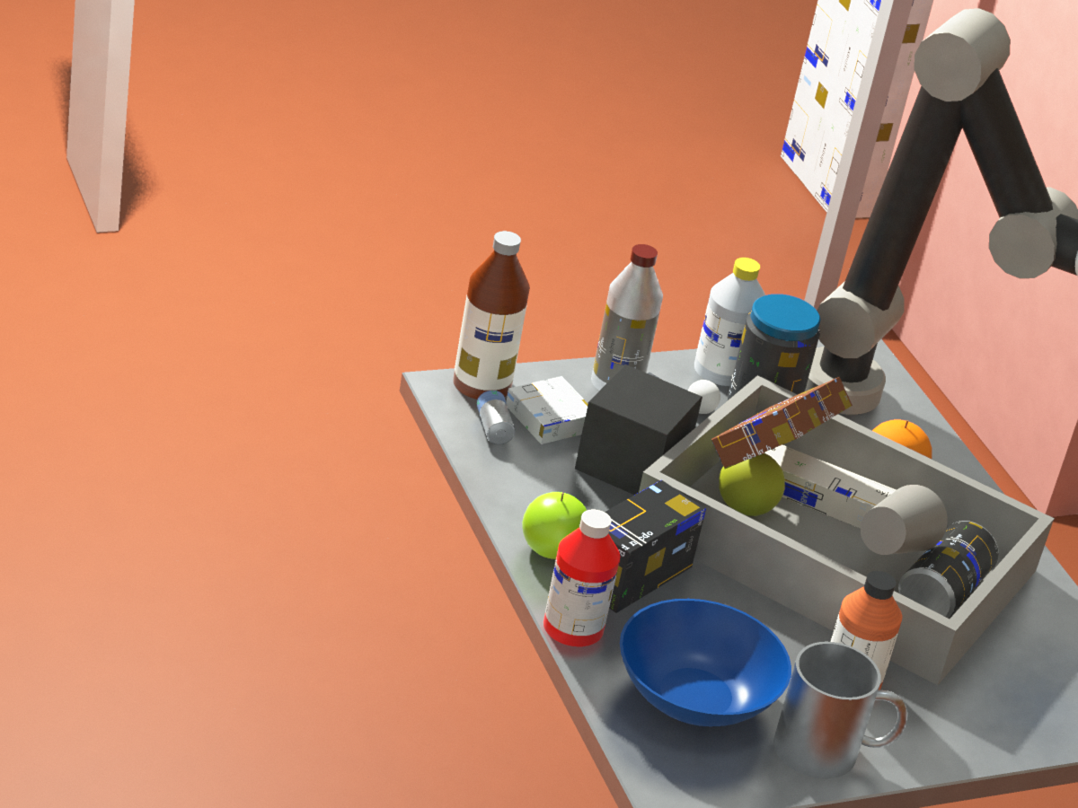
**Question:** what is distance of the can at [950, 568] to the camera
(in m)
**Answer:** 2.67

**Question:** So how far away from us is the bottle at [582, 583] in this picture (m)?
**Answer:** 2.52

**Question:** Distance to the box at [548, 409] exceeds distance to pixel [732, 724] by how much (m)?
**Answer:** 0.39

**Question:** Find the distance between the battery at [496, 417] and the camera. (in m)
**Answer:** 2.82

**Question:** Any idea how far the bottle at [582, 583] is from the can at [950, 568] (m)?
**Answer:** 0.42

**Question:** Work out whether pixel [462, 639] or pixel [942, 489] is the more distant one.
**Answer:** pixel [462, 639]

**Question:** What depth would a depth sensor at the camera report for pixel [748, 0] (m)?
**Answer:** 5.55

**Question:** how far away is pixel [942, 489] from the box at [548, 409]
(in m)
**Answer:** 0.45

